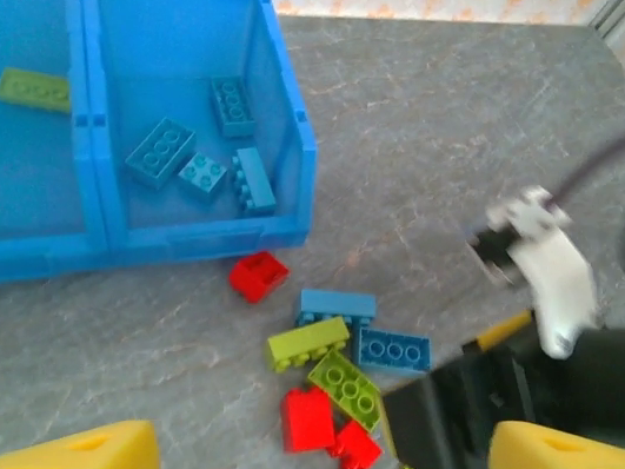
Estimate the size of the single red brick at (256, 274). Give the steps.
Physical size ≈ 3.8 cm
Opposite edges: (240, 258), (272, 290)
Size in the image = sqrt((272 - 240)^2 + (290 - 258)^2) = 45 px
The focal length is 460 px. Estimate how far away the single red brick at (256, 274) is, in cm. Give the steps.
Depth = focal length * physical size / size in the image = 460 * 3.8 / 45 = 38.8 cm
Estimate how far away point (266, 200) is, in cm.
40.2
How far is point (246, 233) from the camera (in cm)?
36.3
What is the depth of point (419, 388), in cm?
21.8
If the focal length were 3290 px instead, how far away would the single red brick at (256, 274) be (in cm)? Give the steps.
Depth = focal length * physical size / size in the image = 3290 * 3.8 / 45 = 277.8 cm
